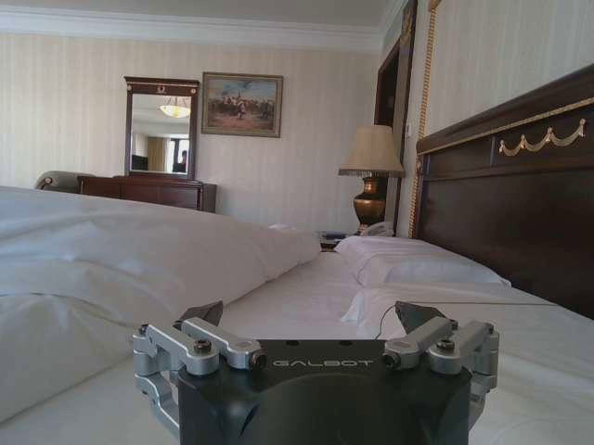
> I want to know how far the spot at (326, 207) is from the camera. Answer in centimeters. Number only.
364.7
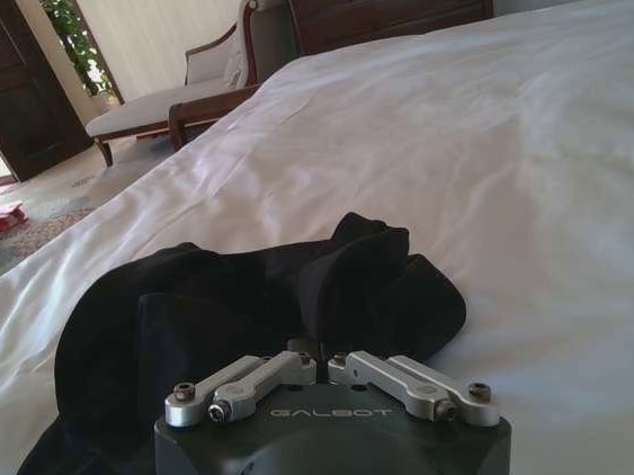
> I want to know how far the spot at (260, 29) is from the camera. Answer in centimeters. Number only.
268.1
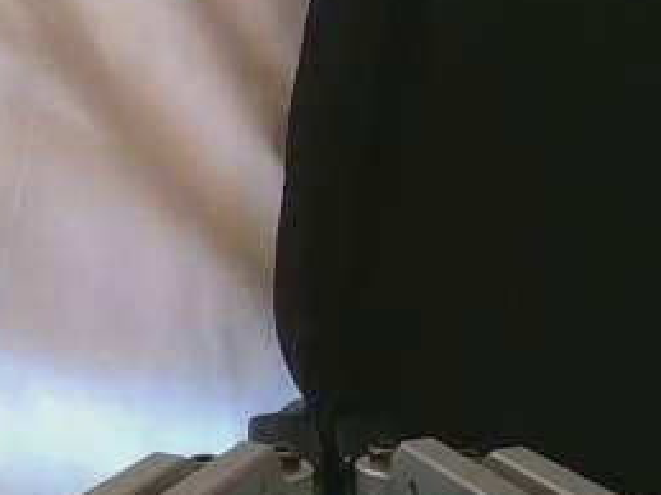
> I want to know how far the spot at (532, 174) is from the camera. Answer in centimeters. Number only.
35.1
